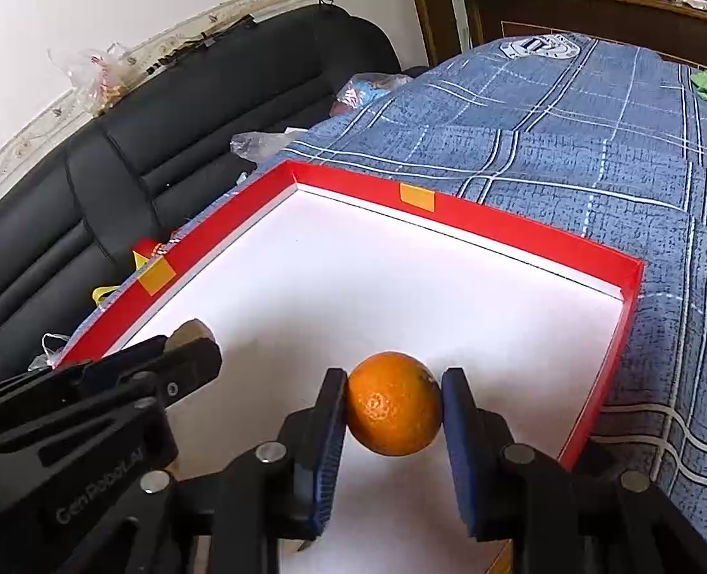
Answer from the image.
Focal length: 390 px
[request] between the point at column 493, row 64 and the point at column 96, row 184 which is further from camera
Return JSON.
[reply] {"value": "point at column 96, row 184"}
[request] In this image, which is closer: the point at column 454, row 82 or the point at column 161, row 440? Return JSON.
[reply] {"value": "point at column 161, row 440"}
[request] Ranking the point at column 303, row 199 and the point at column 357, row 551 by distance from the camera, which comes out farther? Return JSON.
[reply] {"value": "point at column 303, row 199"}
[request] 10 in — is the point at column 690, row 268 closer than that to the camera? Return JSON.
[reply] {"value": true}
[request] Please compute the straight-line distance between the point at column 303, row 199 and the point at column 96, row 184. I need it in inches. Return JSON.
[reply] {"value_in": 33.9}
